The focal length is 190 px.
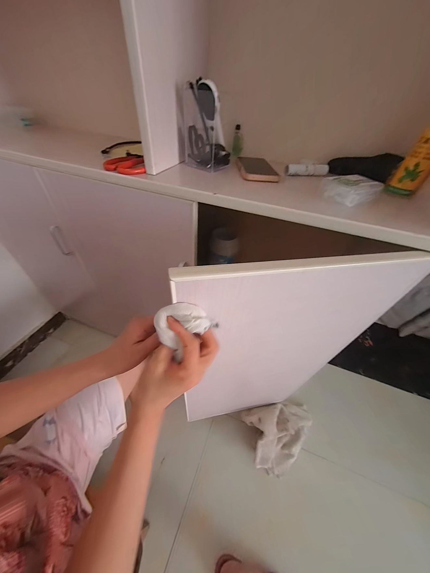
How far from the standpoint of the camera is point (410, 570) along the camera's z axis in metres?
0.51

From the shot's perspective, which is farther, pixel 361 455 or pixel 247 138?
pixel 361 455

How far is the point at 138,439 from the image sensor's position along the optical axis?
0.23 m

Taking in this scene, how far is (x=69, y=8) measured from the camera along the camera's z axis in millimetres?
462

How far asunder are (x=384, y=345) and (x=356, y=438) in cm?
60.9

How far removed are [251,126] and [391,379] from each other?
4.470 feet

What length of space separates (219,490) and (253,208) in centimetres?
85.2

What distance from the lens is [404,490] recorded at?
69.5 centimetres

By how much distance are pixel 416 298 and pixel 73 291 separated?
1.70m

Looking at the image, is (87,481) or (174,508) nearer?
(87,481)

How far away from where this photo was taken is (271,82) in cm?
44.3

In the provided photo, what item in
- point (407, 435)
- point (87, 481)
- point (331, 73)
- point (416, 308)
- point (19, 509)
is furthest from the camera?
point (416, 308)

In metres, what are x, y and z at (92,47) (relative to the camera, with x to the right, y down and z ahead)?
(-0.349, -0.679, 0.544)

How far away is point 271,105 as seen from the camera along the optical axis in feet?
1.64

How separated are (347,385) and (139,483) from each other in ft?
3.57

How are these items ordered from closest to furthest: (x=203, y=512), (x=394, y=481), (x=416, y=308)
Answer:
(x=203, y=512)
(x=394, y=481)
(x=416, y=308)

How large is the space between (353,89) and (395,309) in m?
1.11

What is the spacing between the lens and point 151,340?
0.867 feet

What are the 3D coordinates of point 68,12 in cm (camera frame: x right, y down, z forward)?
(-36.0, -67.2, 47.0)

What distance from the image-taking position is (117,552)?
0.19 meters

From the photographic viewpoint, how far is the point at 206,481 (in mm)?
648

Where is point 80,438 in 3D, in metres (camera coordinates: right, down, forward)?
(-0.286, 0.324, 0.409)

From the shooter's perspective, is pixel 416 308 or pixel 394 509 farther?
pixel 416 308
